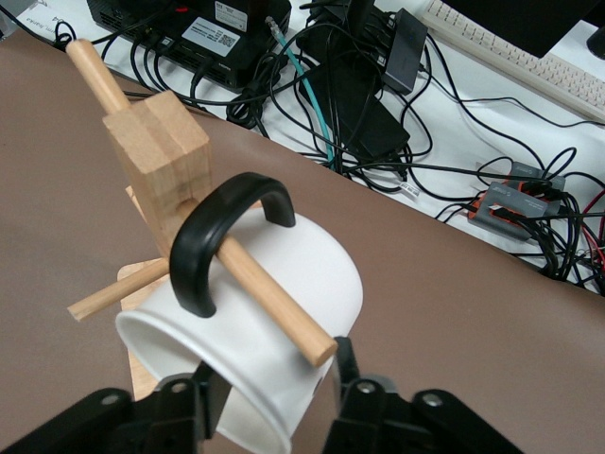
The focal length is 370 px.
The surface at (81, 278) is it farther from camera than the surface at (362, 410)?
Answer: Yes.
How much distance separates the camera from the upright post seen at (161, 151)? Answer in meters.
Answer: 0.116 m.
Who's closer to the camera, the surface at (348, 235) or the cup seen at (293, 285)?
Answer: The cup seen at (293, 285).
